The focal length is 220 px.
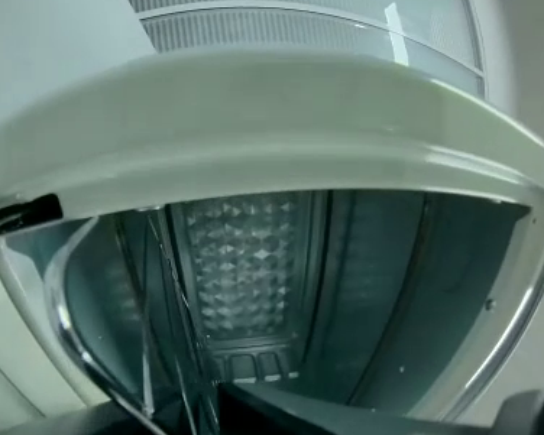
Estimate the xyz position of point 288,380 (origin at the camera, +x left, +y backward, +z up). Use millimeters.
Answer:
(-42, -291, -250)

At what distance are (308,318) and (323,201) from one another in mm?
176

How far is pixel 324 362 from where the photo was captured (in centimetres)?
28.9

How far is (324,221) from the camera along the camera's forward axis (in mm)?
293

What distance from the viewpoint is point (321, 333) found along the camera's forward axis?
0.302 m

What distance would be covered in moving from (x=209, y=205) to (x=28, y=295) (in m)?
0.233

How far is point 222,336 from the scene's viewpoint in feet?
1.081

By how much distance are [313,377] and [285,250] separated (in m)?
0.208

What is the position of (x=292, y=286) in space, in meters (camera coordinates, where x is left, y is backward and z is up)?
(-0.036, -0.342, -0.108)

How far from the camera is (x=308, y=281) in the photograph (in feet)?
1.087

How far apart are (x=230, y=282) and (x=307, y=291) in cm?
11.9

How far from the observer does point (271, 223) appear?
30.0cm

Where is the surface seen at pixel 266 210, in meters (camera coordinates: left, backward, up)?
(0.006, -0.292, 0.009)

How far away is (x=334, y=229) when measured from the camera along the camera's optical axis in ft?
0.924

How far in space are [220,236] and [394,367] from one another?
0.239 m

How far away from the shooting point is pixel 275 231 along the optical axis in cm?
30.6

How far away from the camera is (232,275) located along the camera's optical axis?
309 millimetres

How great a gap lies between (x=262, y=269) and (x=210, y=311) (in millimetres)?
107
